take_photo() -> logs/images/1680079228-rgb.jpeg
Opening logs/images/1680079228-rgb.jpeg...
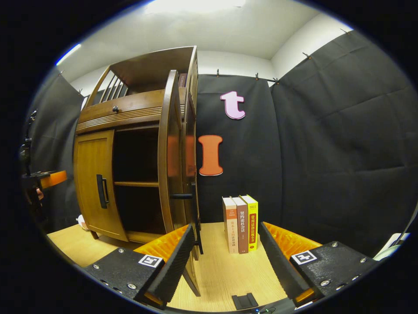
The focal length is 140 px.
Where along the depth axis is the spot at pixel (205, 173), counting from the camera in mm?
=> 979 mm.
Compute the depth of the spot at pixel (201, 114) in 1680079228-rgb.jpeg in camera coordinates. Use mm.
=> 1034 mm.
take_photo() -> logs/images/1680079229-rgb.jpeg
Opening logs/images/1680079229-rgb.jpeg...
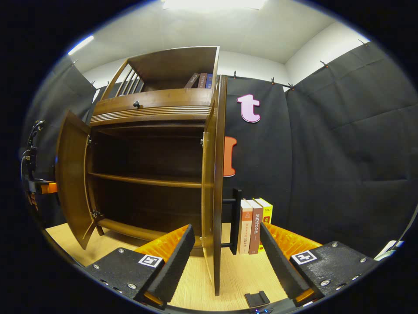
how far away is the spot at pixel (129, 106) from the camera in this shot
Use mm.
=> 488 mm.
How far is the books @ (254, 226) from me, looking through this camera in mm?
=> 481 mm.
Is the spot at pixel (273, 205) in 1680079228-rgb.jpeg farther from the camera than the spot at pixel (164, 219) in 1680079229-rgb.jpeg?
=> Yes.
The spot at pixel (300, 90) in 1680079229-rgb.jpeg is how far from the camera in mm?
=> 912 mm.
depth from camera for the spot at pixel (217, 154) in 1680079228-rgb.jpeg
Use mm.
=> 997 mm.
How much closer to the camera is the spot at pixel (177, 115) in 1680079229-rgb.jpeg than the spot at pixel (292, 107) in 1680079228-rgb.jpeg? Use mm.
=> 405 mm.
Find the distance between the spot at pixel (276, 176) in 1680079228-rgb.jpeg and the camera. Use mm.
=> 971 mm.
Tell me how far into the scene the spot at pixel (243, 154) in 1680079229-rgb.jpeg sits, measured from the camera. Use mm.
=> 1008 mm.
